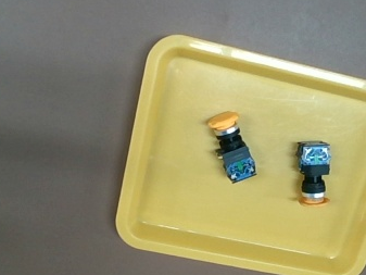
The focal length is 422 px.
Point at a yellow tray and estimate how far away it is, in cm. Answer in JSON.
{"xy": [192, 212], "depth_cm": 55.2}
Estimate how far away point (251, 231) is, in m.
0.56
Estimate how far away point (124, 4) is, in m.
0.48
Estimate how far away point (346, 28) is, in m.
0.50
